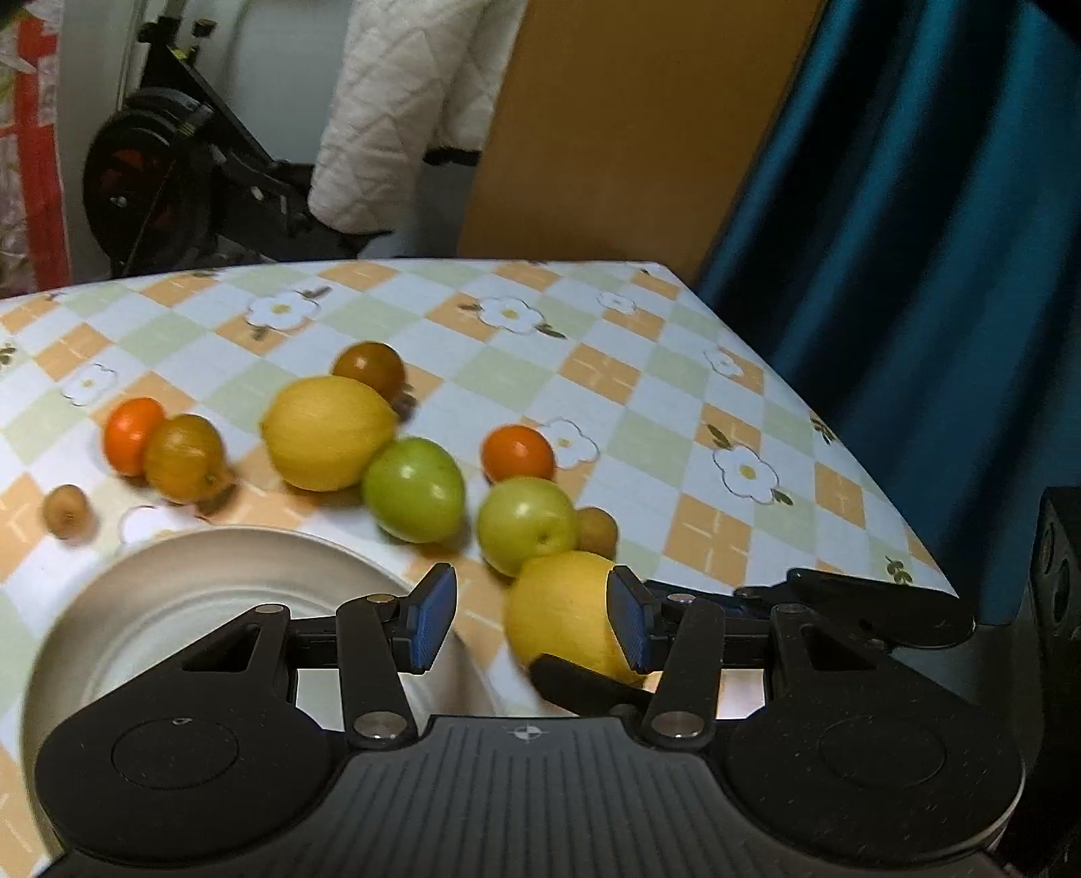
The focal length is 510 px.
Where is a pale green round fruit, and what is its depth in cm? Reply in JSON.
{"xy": [414, 485], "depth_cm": 21.4}
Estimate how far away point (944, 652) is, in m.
0.113
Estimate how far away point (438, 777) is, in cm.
5.0
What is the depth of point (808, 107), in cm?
40.9
